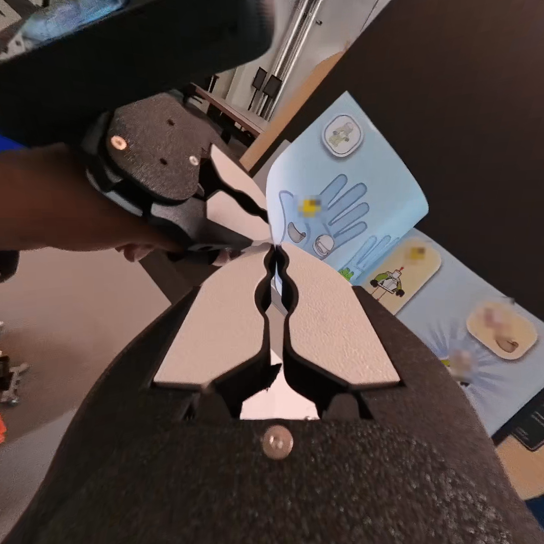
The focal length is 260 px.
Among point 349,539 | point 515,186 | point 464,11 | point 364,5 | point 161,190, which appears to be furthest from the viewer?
point 364,5

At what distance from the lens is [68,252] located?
0.357 meters

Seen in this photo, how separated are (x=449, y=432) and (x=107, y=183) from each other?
0.142 meters

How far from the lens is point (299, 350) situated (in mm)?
73

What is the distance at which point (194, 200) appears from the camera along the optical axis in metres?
0.144

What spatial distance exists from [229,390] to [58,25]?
0.123m

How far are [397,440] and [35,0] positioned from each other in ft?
26.062

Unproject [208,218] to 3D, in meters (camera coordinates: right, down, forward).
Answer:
(-0.037, -0.032, 0.148)

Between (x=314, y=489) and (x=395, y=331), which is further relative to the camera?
(x=395, y=331)

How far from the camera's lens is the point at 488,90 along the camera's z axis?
18.9 cm

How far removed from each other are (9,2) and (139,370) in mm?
6845

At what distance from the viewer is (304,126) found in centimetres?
23.5

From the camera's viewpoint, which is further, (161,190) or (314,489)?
(161,190)

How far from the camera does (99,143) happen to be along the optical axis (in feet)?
0.351

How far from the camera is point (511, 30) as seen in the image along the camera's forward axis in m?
0.188

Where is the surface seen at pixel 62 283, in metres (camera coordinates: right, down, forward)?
(-0.257, 0.013, 0.322)

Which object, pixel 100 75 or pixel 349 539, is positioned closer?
pixel 349 539

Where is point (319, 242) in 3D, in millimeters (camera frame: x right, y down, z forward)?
(28, -18, 150)

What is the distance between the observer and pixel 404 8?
0.215 m

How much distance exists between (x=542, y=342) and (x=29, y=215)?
31.0cm

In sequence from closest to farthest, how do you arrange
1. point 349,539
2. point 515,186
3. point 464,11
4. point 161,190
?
point 349,539 → point 161,190 → point 515,186 → point 464,11

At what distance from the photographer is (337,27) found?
12.764ft
